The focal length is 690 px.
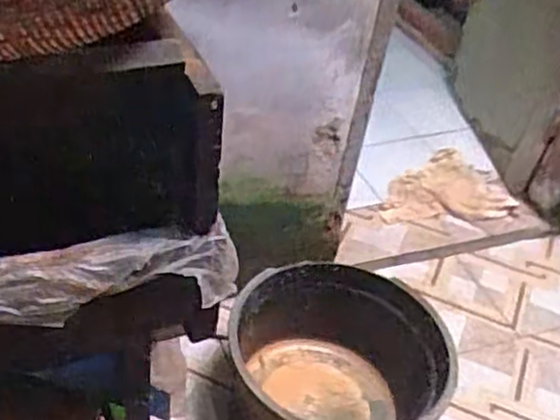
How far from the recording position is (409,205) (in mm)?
2245

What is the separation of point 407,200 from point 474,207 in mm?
222

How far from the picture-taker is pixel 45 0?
56.0 centimetres

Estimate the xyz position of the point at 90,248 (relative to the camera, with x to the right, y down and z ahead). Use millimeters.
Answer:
(-214, 42, 760)

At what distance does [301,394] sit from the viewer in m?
1.722

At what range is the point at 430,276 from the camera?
2.120 meters

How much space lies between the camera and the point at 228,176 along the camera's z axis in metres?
1.666

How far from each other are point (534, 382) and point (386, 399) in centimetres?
39.6

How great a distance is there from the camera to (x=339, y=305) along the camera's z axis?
179.3cm

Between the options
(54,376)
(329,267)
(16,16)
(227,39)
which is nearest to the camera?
(16,16)

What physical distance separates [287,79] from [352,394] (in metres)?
0.796

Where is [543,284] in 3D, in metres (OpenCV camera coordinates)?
(0.771, 0.231, 2.203)

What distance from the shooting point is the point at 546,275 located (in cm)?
222.9

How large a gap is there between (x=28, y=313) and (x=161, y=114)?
10.31 inches

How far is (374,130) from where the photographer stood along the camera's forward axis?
261.2 centimetres

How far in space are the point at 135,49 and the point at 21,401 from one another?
2.195ft

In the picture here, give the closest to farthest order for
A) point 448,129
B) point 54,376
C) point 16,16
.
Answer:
point 16,16, point 54,376, point 448,129

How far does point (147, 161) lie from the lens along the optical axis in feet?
2.610

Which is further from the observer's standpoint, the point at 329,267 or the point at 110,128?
the point at 329,267

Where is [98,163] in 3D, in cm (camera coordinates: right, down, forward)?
(-21.9, -5.7, 82.3)

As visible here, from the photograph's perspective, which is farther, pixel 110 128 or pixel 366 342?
pixel 366 342

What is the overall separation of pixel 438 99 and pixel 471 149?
21.0cm

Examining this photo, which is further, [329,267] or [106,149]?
[329,267]
